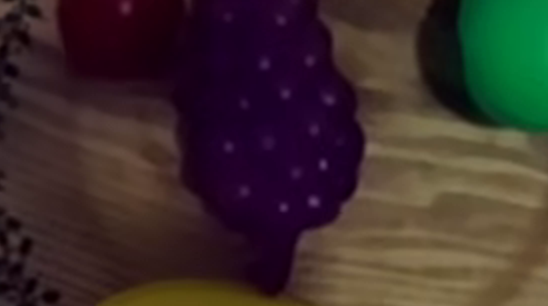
(1) Check: the grapes near [267, 109] nearer than 0.11 m to camera? Yes or no?
Solution: No
(2) What's the camera's distance to the board near [427, 239]? Give it in m. Answer in a sentence.
Solution: Measured from the camera, the board near [427, 239] is 0.334 m away.
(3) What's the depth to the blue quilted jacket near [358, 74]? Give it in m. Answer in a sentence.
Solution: There isn't a blue quilted jacket in this view.
